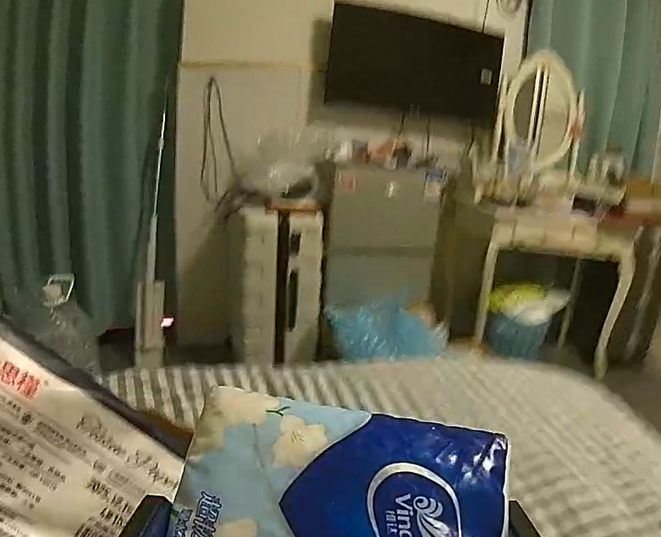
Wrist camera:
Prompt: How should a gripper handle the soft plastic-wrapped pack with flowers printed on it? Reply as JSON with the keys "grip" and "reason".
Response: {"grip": "hold it gently by opposite sides", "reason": "the soft pack can be crushed or its wrapper torn"}

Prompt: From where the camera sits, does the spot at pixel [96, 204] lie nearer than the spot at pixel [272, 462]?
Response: Nope

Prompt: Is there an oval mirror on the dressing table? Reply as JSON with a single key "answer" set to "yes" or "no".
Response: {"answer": "yes"}

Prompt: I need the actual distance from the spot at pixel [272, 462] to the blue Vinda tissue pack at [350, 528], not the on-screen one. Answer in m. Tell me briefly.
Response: About 0.020 m.

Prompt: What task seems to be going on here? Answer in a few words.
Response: Holding or moving a tissue pack

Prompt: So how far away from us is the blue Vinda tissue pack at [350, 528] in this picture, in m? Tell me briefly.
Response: I'd estimate 0.086 m.

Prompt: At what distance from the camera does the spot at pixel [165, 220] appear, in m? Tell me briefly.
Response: Estimated at 2.003 m.

